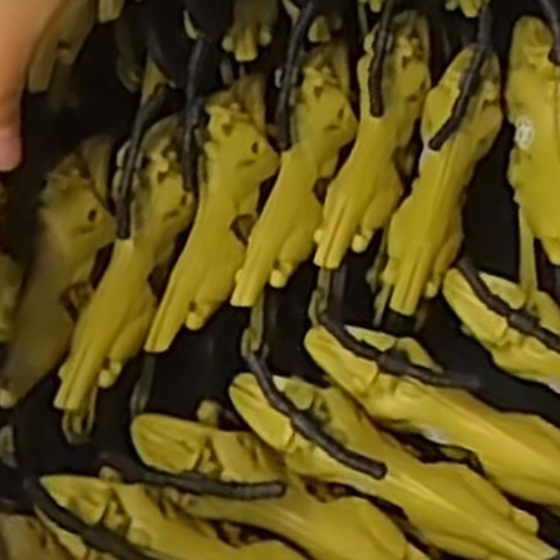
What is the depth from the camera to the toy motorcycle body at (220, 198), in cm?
37.6
